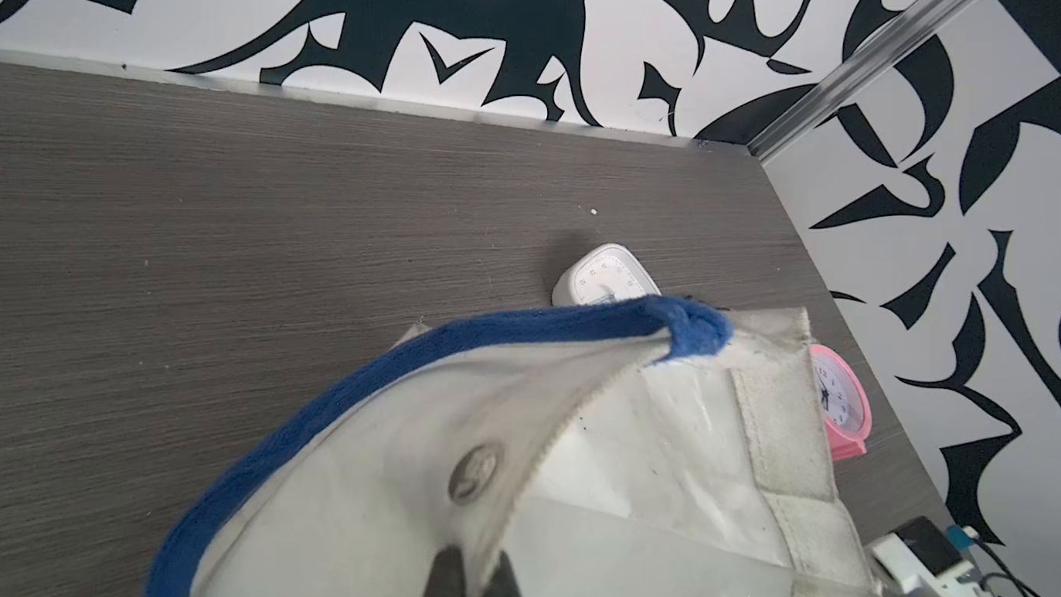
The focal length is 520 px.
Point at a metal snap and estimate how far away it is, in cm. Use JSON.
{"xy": [476, 467], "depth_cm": 10.6}
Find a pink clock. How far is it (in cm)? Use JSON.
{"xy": [842, 396], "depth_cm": 58.1}
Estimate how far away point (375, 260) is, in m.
0.44
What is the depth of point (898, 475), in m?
0.62
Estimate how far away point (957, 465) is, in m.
0.67
